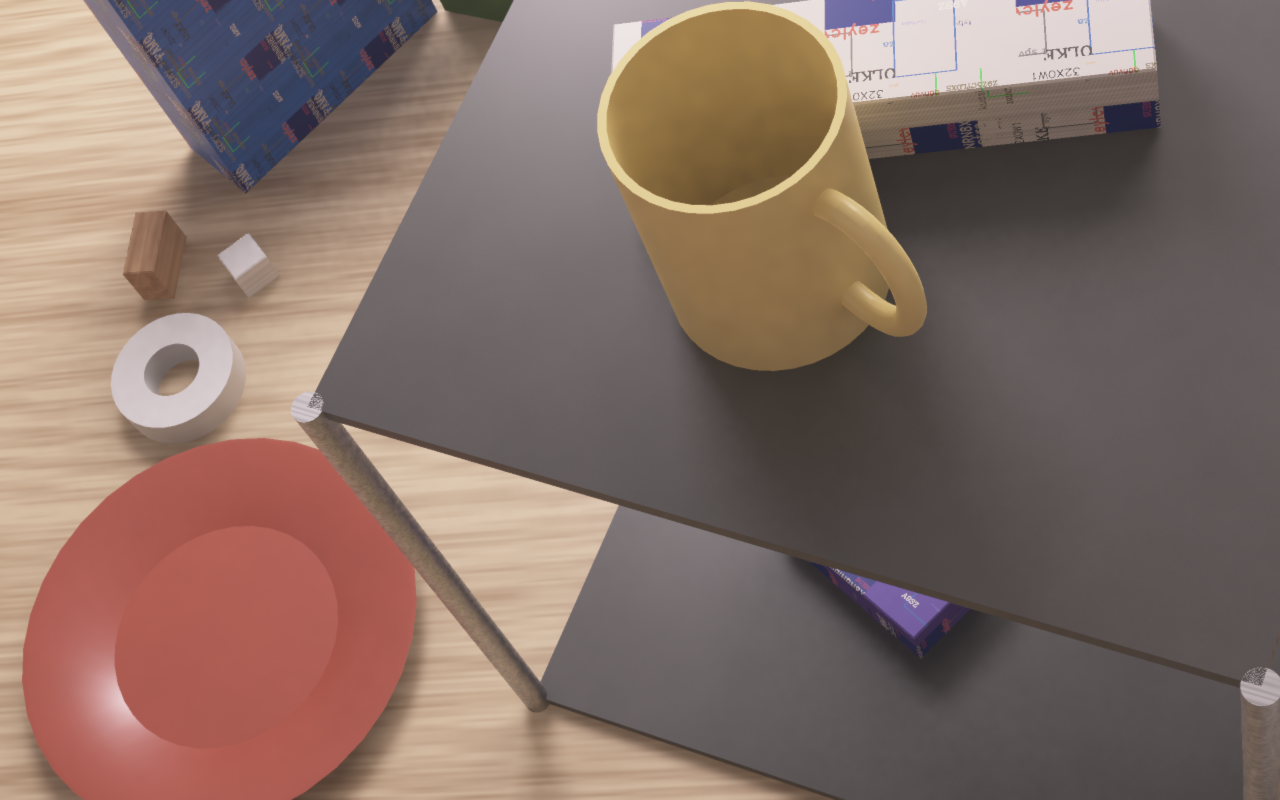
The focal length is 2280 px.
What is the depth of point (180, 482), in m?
1.200
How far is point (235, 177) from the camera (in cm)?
128.1
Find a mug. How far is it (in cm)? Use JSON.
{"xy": [739, 139], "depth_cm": 81.2}
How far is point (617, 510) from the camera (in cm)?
113.7
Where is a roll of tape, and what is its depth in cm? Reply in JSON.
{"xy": [190, 403], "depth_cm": 121.4}
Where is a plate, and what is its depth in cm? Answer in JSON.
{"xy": [217, 630], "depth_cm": 116.3}
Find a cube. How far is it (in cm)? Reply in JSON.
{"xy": [248, 265], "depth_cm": 124.5}
